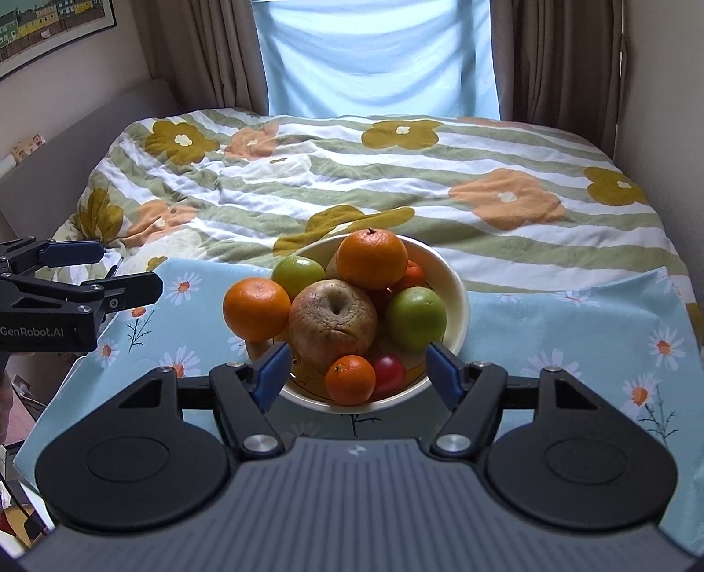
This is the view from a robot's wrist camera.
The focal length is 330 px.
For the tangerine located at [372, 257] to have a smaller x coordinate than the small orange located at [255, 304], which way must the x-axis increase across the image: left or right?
Left
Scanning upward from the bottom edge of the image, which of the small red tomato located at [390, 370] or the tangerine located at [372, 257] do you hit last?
The tangerine
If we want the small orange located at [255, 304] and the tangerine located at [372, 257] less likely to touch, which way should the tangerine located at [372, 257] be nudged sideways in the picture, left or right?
Right
